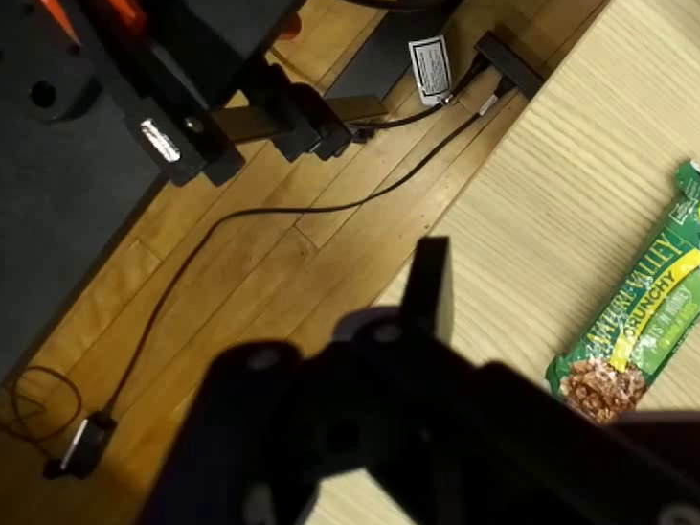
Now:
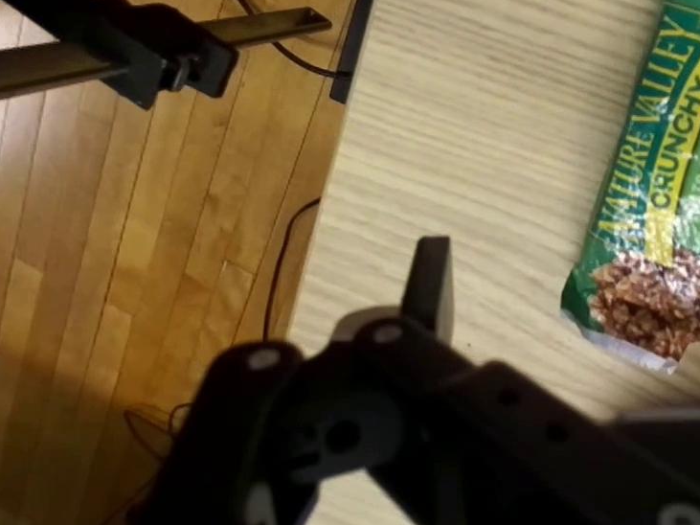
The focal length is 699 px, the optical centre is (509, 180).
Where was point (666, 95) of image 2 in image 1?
[650, 275]
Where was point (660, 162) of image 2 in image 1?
[635, 311]
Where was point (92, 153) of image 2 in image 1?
hidden
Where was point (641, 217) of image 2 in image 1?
[613, 338]
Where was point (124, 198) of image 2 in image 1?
hidden
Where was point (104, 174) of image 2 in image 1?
hidden
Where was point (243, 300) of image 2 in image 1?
[142, 281]
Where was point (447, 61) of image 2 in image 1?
[520, 207]
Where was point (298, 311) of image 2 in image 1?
hidden
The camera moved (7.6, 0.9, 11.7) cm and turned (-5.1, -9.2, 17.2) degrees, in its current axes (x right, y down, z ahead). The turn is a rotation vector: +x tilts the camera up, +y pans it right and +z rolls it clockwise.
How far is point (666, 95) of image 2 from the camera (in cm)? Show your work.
In image 1: (650, 275)
Lens distortion: small
With the camera's turn undone = (650, 275) rotated by (5.1, 9.2, -17.2) degrees = (783, 151)
Parallax in x = 783 − 666 = 117 px
Pixels from centre = 783 − 509 = 274 px
Depth = (focal length × move right − pixels from centre × move ahead) ÷ parallax = (699 × 7.6 − 274 × 11.7) ÷ 117 = (5312.4 − 3205.8) ÷ 117 = 2106.6 ÷ 117 = 18.0 cm
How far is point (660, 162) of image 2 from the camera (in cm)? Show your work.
In image 1: (635, 311)
Lens distortion: small
With the camera's turn undone = (635, 311) rotated by (5.1, 9.2, -17.2) degrees = (777, 191)
Parallax in x = 777 − 660 = 117 px
Pixels from centre = 777 − 509 = 268 px
Depth = (focal length × move right − pixels from centre × move ahead) ÷ parallax = (699 × 7.6 − 268 × 11.7) ÷ 117 = (5312.4 − 3135.6) ÷ 117 = 2176.8 ÷ 117 = 18.6 cm
